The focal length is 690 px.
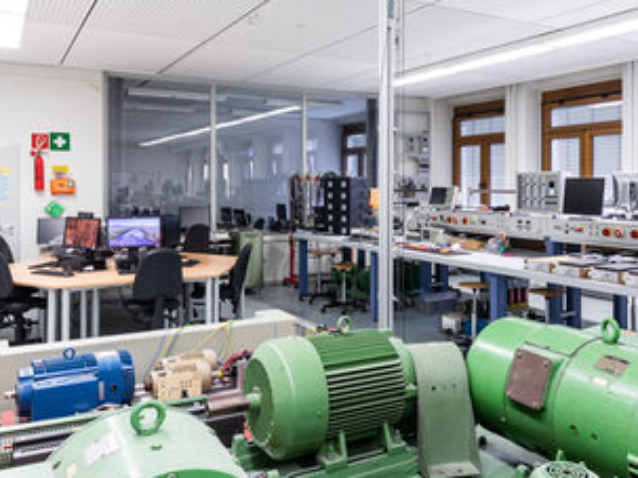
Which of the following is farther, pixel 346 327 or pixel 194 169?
pixel 194 169

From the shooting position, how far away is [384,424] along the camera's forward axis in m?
2.19

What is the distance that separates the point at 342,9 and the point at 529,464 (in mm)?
3501

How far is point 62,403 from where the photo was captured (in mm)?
2272

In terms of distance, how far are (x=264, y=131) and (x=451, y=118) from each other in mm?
2644

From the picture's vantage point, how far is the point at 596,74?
723 cm

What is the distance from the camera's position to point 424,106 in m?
9.64

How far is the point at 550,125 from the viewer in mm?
8038

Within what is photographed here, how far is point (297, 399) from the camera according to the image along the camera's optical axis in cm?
201

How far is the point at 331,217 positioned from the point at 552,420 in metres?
5.66

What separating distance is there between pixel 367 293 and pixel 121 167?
3.08m

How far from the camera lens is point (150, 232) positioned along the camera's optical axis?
20.4 ft

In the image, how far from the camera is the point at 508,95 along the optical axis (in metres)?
8.29

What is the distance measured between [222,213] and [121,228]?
2657 mm

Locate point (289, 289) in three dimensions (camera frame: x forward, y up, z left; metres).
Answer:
(8.95, -0.65, 0.31)

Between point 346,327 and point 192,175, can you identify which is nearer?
point 346,327

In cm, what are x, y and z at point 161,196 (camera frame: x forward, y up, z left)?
(842, 48, 178)

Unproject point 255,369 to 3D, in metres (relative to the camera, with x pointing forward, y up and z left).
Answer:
(2.14, -0.40, 0.18)

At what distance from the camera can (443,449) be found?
2.15m

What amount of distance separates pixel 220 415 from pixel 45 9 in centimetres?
380
